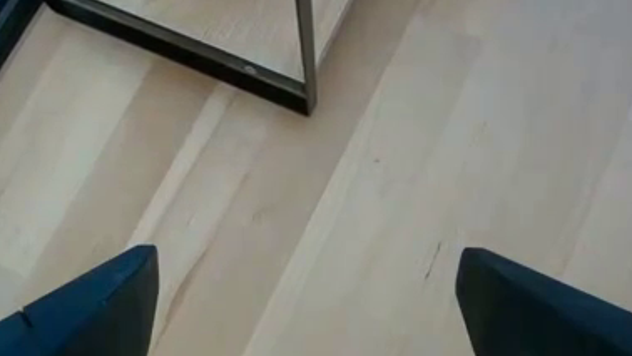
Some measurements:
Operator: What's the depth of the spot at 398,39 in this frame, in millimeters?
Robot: Approximately 357 mm.
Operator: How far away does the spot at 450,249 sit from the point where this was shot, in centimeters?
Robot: That's 32.1 cm.
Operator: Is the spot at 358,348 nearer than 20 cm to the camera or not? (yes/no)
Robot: no
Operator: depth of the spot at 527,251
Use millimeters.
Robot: Maybe 320 mm.
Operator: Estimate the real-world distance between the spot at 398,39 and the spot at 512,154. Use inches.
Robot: About 4.0 in, straight-line.
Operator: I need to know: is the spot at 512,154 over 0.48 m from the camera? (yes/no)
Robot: no
